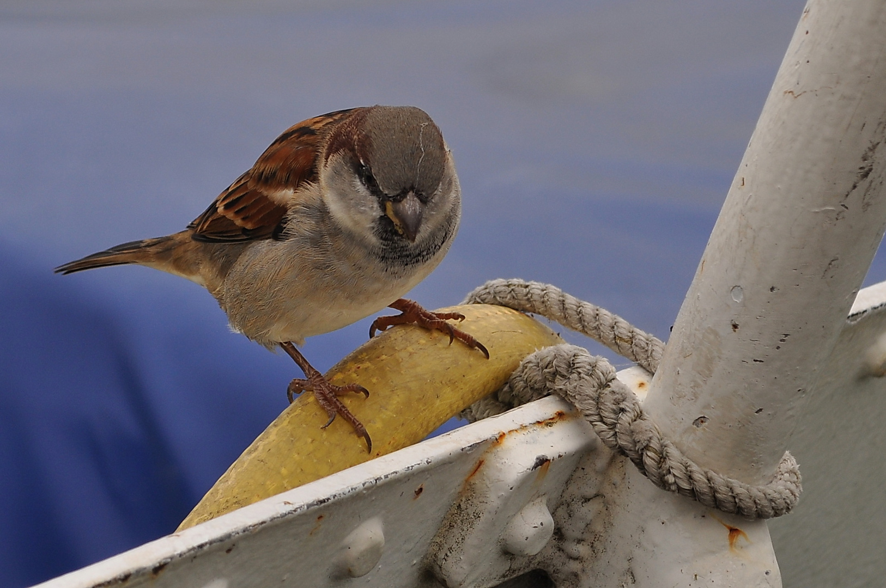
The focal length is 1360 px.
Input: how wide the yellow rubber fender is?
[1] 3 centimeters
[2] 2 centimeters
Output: [1] 3 centimeters
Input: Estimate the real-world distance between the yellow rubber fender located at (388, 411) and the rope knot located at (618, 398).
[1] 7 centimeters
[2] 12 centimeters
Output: [1] 7 centimeters
